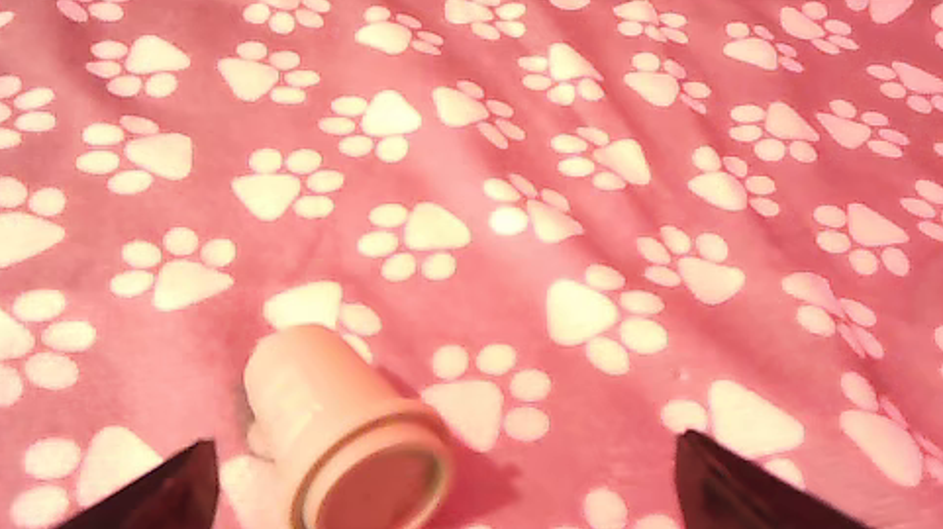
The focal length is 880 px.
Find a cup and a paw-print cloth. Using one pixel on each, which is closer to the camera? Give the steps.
Cup: at (365, 459), depth ~ 16.4 cm
Paw-print cloth: at (612, 224), depth ~ 26.4 cm
Compare the depths: 16.4 < 26.4
Closer: cup
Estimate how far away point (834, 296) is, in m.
0.255
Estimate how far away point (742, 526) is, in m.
0.104
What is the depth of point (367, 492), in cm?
17.0
